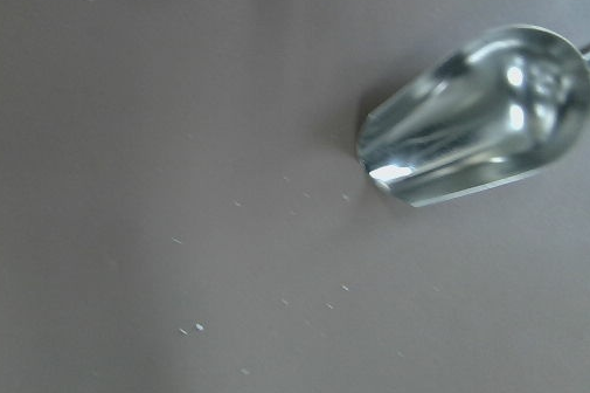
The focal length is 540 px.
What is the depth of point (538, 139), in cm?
35.5
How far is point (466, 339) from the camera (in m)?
0.38
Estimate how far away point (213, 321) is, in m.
0.37
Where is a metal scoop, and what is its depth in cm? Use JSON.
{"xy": [492, 115], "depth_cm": 35.9}
